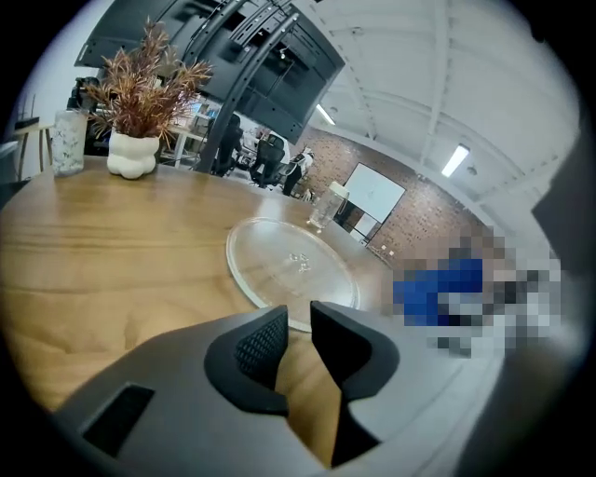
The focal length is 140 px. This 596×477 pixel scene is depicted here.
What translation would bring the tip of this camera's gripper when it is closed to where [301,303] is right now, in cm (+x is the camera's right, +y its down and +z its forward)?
(-0.5, 3.0, 5.9)

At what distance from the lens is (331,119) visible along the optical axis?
3.153 metres

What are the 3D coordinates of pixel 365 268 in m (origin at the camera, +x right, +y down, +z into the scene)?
(0.201, 0.095, 0.399)

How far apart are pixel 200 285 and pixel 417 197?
13.998ft

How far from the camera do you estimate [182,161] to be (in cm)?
186.5

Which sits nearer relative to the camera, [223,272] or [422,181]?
[223,272]

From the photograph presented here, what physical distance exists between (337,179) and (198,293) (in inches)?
165.61

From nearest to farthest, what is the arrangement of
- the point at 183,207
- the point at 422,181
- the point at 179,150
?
the point at 183,207, the point at 179,150, the point at 422,181

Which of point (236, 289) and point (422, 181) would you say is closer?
point (236, 289)

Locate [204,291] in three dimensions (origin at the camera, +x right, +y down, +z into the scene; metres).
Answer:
(-0.095, 0.053, 0.120)

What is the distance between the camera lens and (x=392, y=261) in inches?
128.93

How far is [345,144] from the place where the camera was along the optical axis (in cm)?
359.0

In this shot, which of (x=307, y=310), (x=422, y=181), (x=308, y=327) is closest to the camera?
(x=308, y=327)

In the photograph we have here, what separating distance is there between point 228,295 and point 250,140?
3.191 metres

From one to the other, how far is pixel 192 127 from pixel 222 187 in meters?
2.819

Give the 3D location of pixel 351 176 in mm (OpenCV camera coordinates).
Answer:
(1191, -1397, 2952)

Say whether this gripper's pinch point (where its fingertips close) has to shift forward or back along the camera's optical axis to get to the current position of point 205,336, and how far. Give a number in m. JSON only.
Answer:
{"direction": "back", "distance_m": 0.053}

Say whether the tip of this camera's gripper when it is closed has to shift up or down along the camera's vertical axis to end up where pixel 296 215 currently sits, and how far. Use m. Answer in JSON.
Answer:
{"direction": "up", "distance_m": 0.127}

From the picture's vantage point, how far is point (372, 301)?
0.265 m

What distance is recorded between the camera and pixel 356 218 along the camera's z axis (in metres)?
3.408

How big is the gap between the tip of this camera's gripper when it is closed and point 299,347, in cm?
6.0

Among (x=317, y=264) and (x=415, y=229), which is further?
(x=415, y=229)

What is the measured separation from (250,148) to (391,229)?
3.811 m

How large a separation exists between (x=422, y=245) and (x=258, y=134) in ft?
15.856

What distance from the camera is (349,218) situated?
347.9 cm

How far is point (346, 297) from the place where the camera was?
0.727 feet

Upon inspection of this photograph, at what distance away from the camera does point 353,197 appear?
2.978 m
